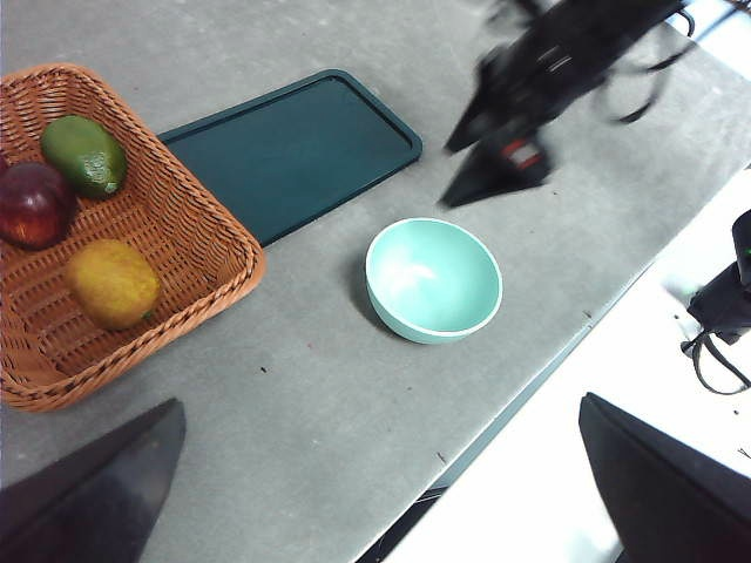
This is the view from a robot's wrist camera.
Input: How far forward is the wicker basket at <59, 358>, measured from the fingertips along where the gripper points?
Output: 24.5 centimetres.
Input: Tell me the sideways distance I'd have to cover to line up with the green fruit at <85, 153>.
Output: 24.4 centimetres to the left.
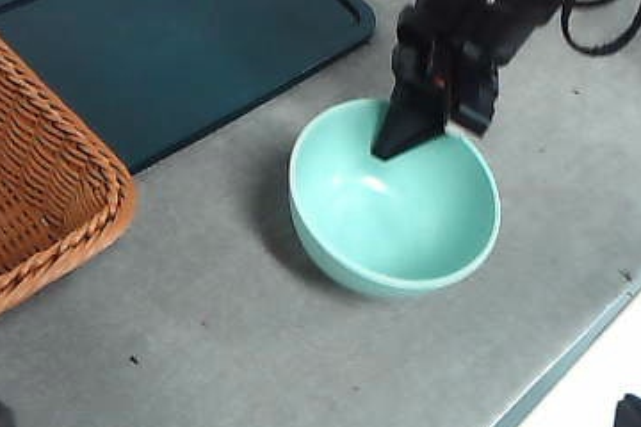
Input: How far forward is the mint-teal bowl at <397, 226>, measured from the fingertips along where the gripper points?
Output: 37.1 centimetres.
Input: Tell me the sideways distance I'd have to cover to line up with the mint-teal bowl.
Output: 4.9 centimetres to the right.
